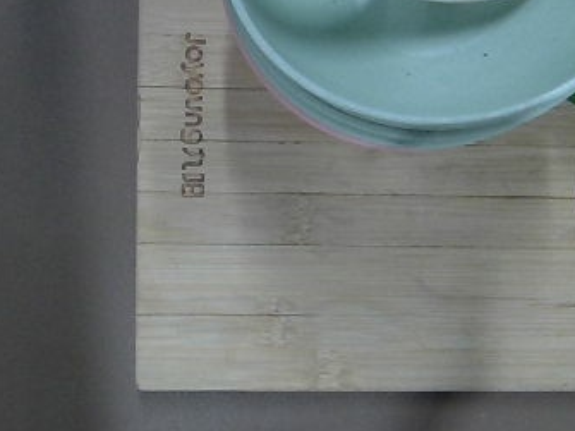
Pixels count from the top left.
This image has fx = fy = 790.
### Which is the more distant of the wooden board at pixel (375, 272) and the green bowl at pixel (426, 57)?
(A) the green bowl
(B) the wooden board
B

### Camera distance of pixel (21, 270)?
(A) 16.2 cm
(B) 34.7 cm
B

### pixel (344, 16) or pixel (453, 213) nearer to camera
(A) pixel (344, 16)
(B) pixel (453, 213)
A

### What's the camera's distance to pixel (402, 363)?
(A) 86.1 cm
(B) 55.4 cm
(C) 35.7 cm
C

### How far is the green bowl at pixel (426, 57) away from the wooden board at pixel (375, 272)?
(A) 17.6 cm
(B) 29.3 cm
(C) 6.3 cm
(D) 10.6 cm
D

